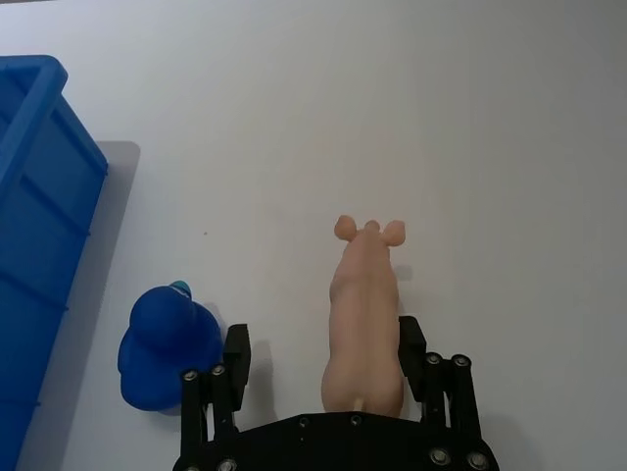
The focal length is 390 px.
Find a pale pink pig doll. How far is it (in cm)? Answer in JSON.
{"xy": [362, 380], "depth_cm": 13.9}
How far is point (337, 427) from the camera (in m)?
0.095
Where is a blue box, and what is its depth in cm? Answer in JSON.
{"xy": [53, 166], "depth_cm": 20.3}
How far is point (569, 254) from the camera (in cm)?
21.2
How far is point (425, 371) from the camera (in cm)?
12.9
